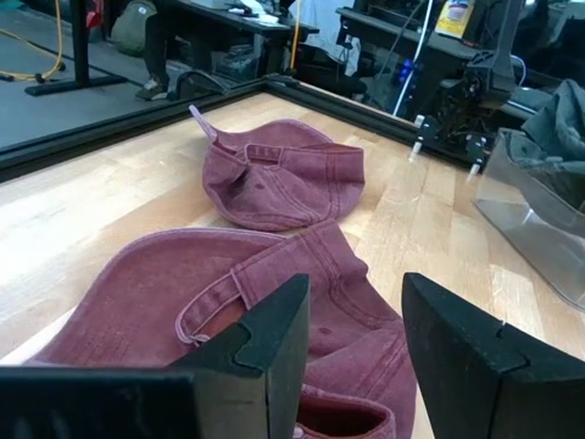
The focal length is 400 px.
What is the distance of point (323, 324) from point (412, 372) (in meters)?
0.083

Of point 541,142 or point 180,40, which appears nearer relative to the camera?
point 541,142

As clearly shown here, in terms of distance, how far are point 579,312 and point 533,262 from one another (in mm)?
75

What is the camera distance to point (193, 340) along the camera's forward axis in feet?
0.796

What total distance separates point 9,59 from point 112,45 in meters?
0.685

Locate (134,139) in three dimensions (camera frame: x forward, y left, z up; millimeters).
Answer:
(468, 180, 92)

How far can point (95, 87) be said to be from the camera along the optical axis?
248.4cm

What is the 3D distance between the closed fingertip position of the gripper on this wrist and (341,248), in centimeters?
19.8

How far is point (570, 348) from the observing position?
33.5cm

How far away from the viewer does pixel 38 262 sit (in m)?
0.282

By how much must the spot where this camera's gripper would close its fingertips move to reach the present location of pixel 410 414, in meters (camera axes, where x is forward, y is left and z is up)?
(0.098, -0.045, -0.085)

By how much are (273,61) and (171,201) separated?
1.859 meters

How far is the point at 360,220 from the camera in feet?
1.444

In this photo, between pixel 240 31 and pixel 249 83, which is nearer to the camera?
pixel 249 83

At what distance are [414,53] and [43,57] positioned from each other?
8.515 feet

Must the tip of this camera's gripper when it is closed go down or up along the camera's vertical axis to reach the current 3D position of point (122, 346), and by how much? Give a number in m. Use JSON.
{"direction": "down", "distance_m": 0.054}

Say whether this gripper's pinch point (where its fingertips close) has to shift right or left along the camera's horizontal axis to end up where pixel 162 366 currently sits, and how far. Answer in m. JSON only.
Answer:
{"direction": "left", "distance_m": 0.092}

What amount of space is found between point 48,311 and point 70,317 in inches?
0.91

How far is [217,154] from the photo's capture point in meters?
0.367

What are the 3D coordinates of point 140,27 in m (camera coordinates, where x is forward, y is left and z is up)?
(2.759, 1.024, 1.304)

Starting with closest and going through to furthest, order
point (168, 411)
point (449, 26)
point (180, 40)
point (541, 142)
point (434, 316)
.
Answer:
point (168, 411) → point (434, 316) → point (541, 142) → point (449, 26) → point (180, 40)

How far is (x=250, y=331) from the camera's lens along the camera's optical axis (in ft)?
0.234

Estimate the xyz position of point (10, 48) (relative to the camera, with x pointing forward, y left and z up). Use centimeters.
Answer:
(269.1, 182.0, 110.9)

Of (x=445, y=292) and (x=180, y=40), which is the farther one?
(x=180, y=40)

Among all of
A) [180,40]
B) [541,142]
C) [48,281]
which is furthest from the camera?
[180,40]

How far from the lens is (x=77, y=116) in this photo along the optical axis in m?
2.120

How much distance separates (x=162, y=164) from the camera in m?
0.436
